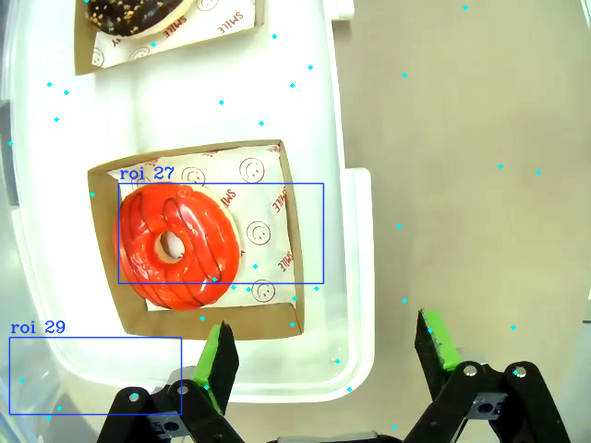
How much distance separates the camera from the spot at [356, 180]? 209 millimeters
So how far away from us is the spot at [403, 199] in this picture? 237 millimeters
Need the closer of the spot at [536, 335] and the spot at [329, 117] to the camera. the spot at [329, 117]
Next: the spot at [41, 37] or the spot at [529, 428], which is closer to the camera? the spot at [529, 428]
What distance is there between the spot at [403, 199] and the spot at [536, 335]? 229 millimeters
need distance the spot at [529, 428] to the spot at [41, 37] 353 millimeters
